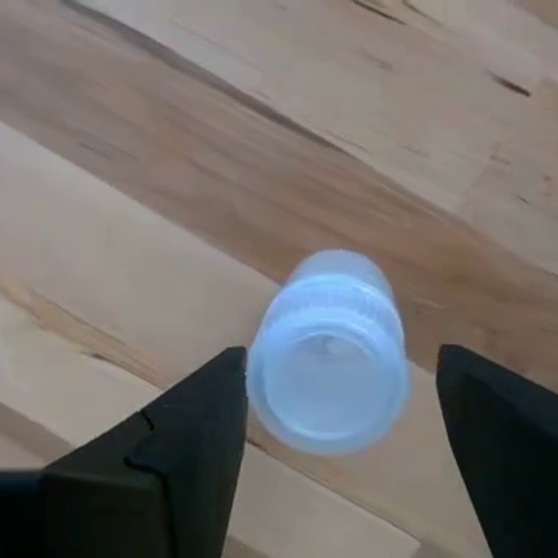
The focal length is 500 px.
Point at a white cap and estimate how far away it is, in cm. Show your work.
Position in the image: (329, 377)
Edges: (250, 363), (402, 343)
Size in the image = √((402 − 250)² + (363 − 343)²) = 153 px
Real size ≈ 2.9 cm
Distance = focal length × real size / size in the image = 500 × 2.9 / 153 = 9.5 cm
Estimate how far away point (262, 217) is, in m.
0.154
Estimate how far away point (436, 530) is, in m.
0.172
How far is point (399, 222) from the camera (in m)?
0.151
